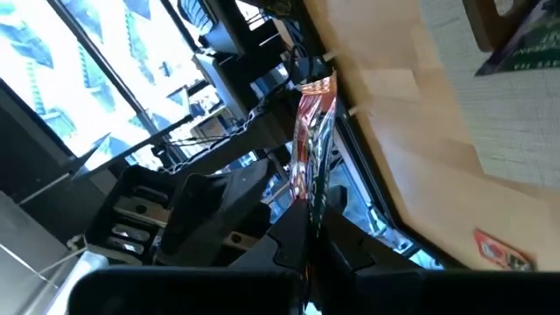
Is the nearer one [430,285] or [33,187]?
[430,285]

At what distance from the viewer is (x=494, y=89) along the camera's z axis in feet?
0.823

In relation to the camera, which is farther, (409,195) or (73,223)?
(73,223)

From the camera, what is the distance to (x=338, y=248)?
0.227 ft

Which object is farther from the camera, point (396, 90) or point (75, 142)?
point (75, 142)

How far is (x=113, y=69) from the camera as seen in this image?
2.740m

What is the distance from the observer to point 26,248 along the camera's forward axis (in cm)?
239.1

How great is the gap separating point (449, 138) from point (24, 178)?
3.493m

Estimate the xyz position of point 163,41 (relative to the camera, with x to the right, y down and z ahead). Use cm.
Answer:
(-117.1, -116.9, 276.5)

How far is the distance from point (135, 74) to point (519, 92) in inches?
125.18

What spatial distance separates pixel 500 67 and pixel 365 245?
155mm

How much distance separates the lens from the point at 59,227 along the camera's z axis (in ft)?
9.117

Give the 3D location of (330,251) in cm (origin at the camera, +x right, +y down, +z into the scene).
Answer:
(1.2, 2.4, 7.4)

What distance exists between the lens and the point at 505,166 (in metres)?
0.293

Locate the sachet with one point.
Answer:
[311,187]

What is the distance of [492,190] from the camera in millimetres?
331

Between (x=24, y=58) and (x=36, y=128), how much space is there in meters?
0.626

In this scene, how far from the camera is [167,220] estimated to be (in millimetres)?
181
